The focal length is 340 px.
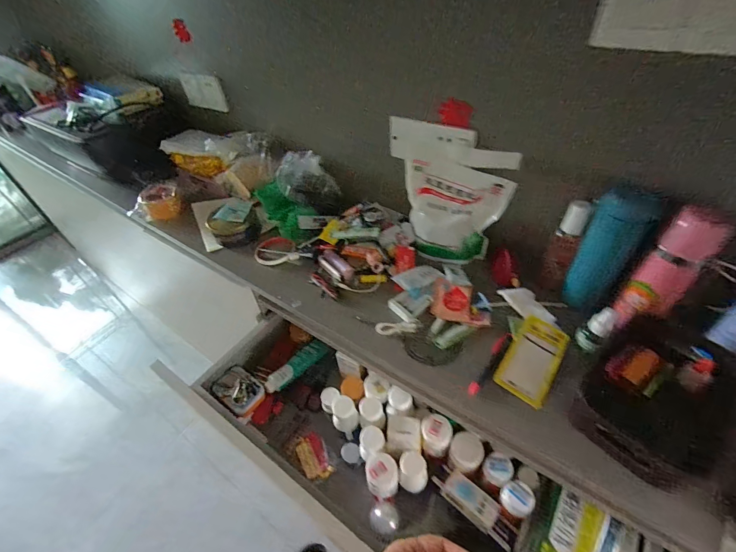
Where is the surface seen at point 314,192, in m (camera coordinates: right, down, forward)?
(-0.122, -0.189, 0.777)

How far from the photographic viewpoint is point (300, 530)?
1.325 meters

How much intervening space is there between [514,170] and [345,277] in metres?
0.342

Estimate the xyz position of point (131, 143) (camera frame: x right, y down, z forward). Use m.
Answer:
(-0.783, -0.440, 1.139)

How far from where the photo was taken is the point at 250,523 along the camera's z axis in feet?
4.310

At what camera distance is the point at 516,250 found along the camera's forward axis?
0.608m

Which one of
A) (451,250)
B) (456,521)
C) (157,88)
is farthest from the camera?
(157,88)

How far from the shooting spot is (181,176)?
90.5 cm

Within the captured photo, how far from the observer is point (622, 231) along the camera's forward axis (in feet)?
1.618

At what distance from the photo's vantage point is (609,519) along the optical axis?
1.568 ft

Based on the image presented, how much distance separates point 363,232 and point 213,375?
42.1 cm

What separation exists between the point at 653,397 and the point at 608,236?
0.737 ft

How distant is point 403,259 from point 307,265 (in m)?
0.189

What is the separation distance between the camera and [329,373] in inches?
29.93

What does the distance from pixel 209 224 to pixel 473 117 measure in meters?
0.563

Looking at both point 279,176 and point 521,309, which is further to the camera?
point 279,176

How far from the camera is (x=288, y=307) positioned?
24.86 inches

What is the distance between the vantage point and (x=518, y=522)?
55.2 cm

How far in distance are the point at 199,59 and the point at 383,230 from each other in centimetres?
67.6

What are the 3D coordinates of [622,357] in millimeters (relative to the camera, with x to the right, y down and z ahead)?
(362, 116, 489)

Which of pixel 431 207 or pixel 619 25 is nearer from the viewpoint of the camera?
pixel 619 25

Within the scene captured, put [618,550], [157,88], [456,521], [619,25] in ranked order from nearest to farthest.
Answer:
[619,25]
[618,550]
[456,521]
[157,88]

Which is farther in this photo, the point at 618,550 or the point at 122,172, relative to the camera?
the point at 122,172
